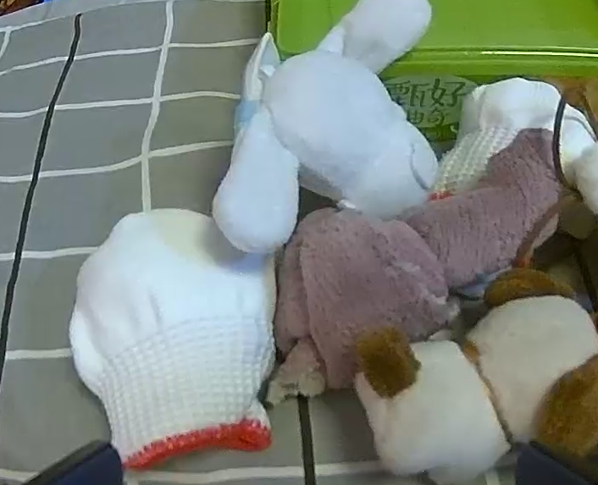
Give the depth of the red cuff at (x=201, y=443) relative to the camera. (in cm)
20.6 cm
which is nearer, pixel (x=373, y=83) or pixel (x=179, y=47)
pixel (x=373, y=83)
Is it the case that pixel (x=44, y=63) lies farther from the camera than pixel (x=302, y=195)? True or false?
true
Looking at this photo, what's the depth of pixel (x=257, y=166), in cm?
22.7 cm
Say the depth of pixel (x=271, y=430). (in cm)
24.3 cm
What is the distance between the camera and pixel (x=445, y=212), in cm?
22.7 cm
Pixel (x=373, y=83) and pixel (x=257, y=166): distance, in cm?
7.0 cm
